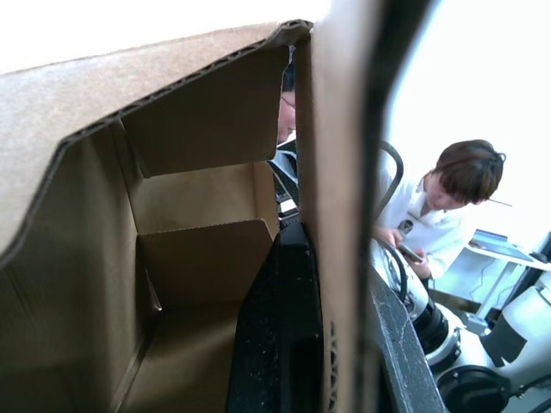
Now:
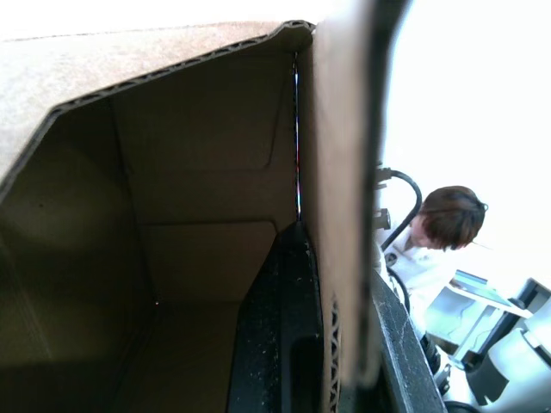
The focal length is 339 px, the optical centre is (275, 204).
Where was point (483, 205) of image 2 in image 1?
[500, 155]
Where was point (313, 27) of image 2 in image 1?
on the gripper
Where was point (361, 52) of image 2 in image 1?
on the gripper
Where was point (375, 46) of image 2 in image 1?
on the gripper
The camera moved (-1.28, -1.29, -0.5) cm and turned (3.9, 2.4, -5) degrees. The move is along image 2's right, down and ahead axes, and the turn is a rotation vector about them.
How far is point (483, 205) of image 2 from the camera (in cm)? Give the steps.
Match in image 1: (500, 155)
Lens distortion: small
Corrected for the turn = (500, 155) rotated by (-3.9, -2.4, 5) degrees = (481, 198)
Disparity in y = 198 − 205 = -7 px, too small to triangulate
Depth by eye ≈ 90.1 cm
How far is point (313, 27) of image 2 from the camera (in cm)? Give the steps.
Match in image 1: it moves with the camera, so can't triangulate
Depth by eye ≈ 6.7 cm
